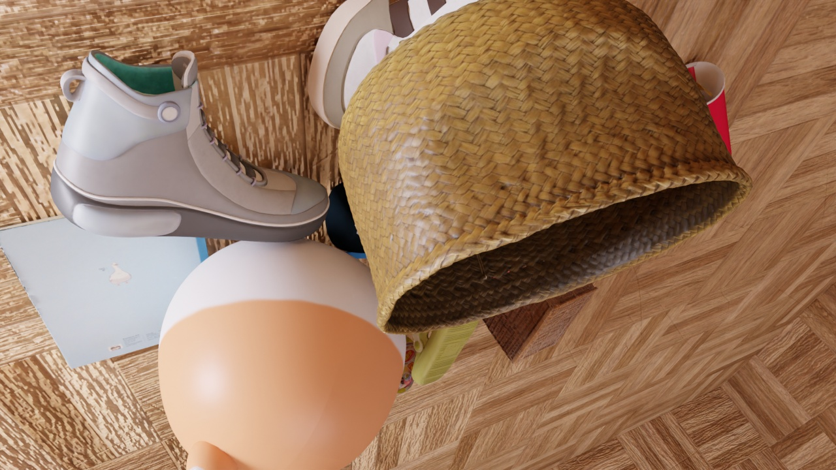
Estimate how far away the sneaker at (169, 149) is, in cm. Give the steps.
Edge pixels: (49, 187), (325, 189)
Actual size across the line of sight ≈ 24.7 cm
Apparent size = √((325 − 49)² + (189 − 187)²) = 276 px
Focal length ≈ 600 px
Distance from the camera = focal length × actual size ÷ apparent size = 600 × 24.7 ÷ 276 = 53.7 cm
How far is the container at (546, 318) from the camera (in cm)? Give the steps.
Edge pixels: (486, 326), (596, 287)
Actual size across the line of sight ≈ 20.7 cm
Apparent size = √((596 − 486)² + (326 − 287)²) = 117 px
Distance from the camera = focal length × actual size ÷ apparent size = 600 × 20.7 ÷ 117 = 106.2 cm
